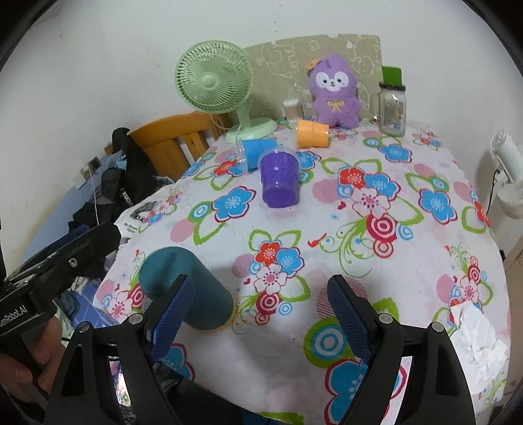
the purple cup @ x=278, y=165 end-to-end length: 9.9 centimetres
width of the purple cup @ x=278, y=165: 5.9 centimetres
